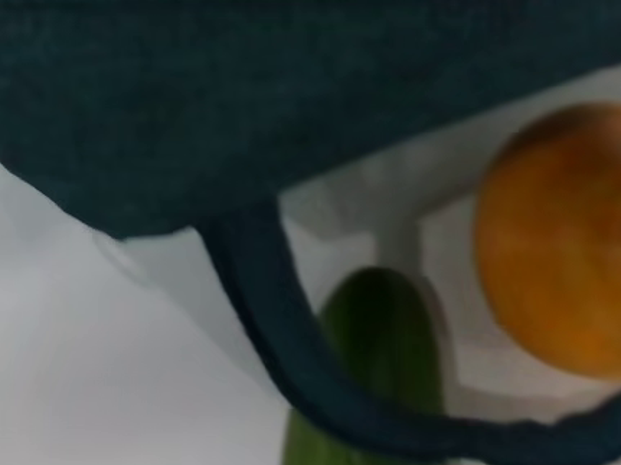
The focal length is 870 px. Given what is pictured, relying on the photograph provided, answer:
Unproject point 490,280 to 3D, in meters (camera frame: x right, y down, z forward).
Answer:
(0.050, 0.013, 0.245)

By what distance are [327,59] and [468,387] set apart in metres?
0.155

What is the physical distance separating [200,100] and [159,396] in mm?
156

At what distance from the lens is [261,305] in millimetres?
174

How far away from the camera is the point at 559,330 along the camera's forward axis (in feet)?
0.757

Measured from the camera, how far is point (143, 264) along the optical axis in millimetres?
289

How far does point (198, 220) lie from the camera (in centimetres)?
16.5

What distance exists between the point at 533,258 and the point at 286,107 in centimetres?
10.6

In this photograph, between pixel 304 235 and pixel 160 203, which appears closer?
pixel 160 203

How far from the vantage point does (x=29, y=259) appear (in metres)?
0.294

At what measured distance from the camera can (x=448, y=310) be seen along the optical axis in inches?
10.76

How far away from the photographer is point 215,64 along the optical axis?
0.481ft

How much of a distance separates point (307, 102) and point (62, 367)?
0.176 metres

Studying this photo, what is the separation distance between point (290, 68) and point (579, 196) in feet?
0.357

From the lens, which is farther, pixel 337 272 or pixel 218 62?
pixel 337 272

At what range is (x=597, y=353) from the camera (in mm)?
229

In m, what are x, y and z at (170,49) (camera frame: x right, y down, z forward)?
(-0.024, -0.031, 0.148)

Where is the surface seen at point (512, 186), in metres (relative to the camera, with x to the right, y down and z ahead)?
(0.054, -0.012, 0.236)

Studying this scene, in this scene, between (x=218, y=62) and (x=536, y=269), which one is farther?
(x=536, y=269)

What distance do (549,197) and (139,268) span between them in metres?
0.135

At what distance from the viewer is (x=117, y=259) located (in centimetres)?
29.0
